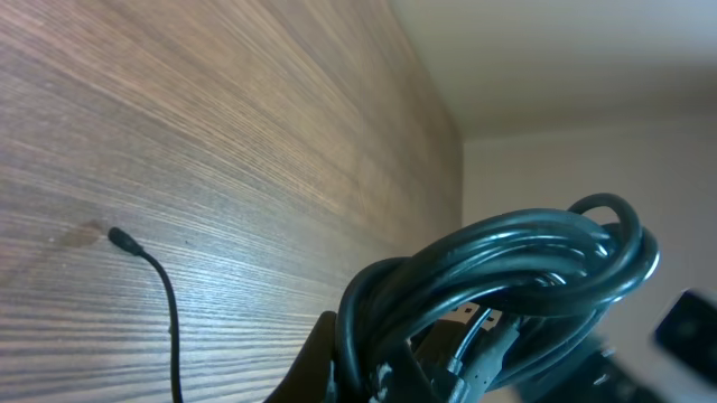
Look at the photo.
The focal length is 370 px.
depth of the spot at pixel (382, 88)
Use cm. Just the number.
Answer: 56.1
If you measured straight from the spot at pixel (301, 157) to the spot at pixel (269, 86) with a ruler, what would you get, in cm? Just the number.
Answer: 7.7
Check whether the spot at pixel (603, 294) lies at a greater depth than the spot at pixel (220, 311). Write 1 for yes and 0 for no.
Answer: 0
